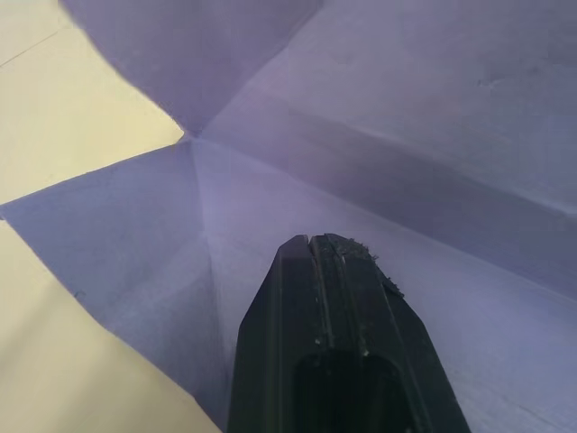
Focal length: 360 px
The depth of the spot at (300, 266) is 2.8 inches.
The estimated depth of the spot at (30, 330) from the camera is 3.8 inches.
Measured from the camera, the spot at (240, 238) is 4.2 inches away.
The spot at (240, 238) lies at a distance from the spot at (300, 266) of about 1.6 inches.
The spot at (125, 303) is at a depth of 3.5 inches.
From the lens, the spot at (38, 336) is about 3.8 inches away.
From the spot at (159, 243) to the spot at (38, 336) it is 1.6 inches.
